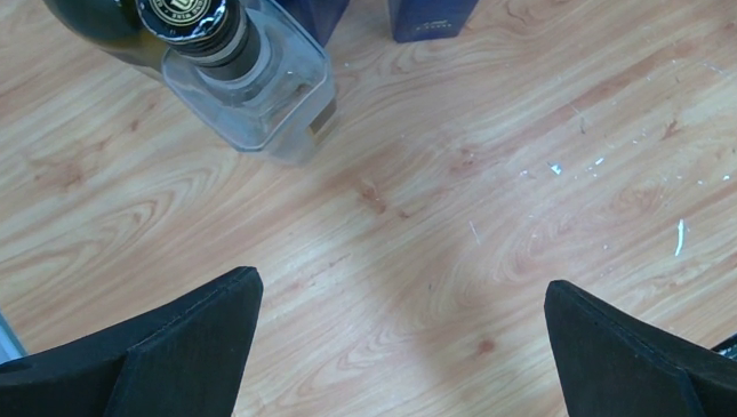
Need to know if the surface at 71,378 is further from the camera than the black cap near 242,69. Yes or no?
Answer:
No.
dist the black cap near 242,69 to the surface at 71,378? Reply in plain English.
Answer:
roughly 154 millimeters
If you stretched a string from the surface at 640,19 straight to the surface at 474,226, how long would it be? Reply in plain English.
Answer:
I'd say 243 millimeters.
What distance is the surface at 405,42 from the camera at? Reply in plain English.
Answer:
I'd estimate 432 millimeters.
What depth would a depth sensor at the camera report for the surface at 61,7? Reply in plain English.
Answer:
Roughly 235 millimeters.
